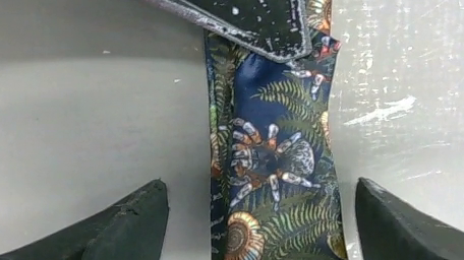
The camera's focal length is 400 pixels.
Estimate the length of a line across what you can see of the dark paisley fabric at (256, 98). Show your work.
Actual size ≈ 4.4 cm
Edge pixels: (209, 100), (329, 95)
Apparent size = √((329 - 209)² + (100 - 95)²) = 120 px
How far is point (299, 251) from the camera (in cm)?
12.2
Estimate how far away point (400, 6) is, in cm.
14.5
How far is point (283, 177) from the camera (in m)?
0.124
